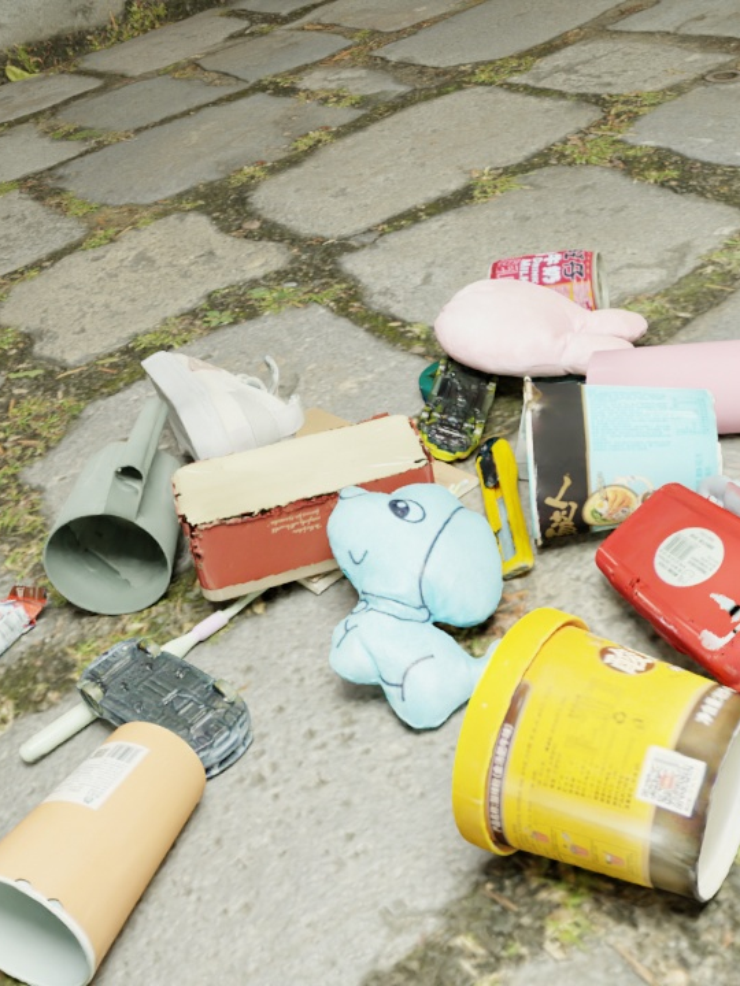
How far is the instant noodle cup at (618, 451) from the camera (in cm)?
80.5
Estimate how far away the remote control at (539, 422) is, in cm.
93.4
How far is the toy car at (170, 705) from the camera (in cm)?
73.8
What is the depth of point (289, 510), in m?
0.797
